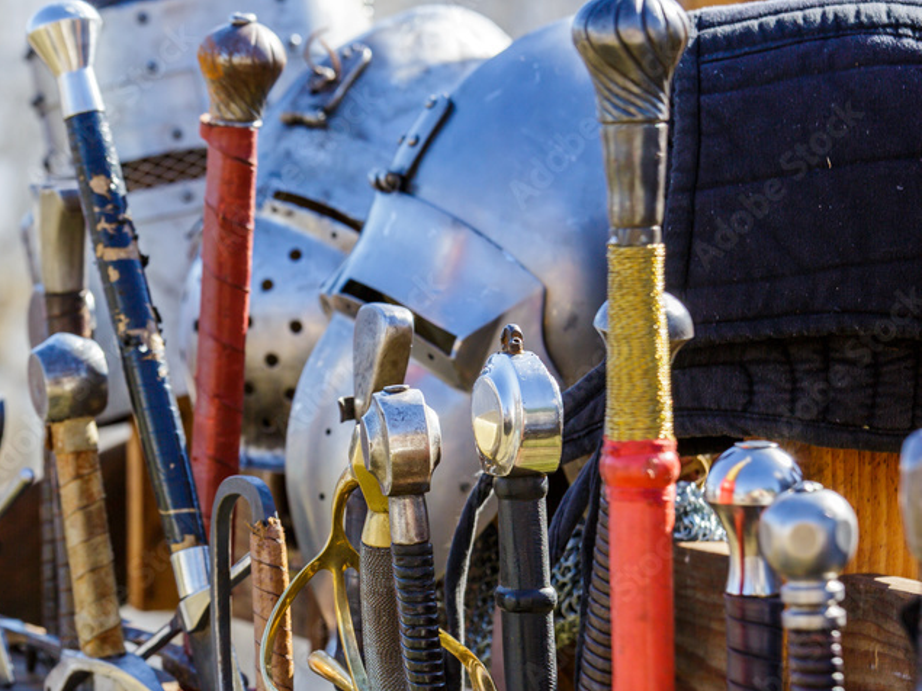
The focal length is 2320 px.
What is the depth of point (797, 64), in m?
0.984
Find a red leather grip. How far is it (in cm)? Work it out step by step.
Pixel: (224, 304)
Endpoints: (209, 516), (233, 127)
Apparent size = sqrt((233 - 209)^2 + (516 - 127)^2) = 390 px
True size: about 18.5 cm
Distance from the camera = focal length * true size / apparent size = 2320 * 18.5 / 390 = 110.1 cm
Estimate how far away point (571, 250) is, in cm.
112.1
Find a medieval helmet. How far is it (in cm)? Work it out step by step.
Pixel: (466, 260)
Endpoints: (309, 552), (566, 21)
Apparent size = sqrt((566 - 309)^2 + (552 - 21)^2) = 590 px
True size: about 29.0 cm
Distance from the camera = focal length * true size / apparent size = 2320 * 29.0 / 590 = 114.0 cm
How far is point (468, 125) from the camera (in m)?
1.160
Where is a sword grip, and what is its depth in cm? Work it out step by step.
Pixel: (135, 331)
Endpoints: (83, 113), (183, 588)
Apparent size = sqrt((183 - 83)^2 + (588 - 113)^2) = 485 px
True size: about 23.2 cm
Distance from the camera = focal length * true size / apparent size = 2320 * 23.2 / 485 = 111.0 cm
